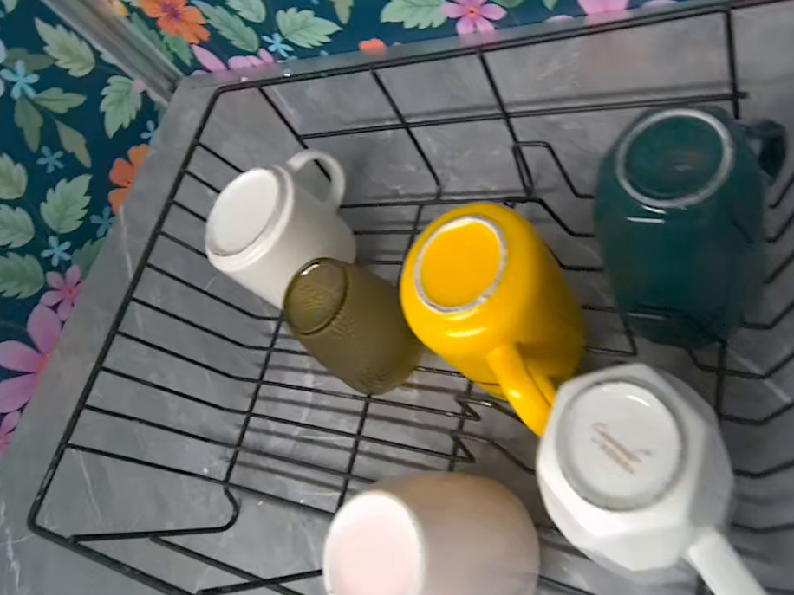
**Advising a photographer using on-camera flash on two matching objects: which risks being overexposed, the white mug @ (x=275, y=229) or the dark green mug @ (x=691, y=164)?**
the dark green mug

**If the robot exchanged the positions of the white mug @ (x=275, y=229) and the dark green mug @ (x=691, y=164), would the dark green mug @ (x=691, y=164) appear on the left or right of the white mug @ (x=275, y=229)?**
left

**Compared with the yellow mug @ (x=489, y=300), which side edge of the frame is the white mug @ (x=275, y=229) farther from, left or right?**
right

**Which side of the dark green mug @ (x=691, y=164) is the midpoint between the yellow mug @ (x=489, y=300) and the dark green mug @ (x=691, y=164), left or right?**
left

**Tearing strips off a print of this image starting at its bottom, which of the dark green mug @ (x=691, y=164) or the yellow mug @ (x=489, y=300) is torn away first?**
the yellow mug

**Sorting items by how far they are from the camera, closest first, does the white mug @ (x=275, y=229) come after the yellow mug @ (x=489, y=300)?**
yes

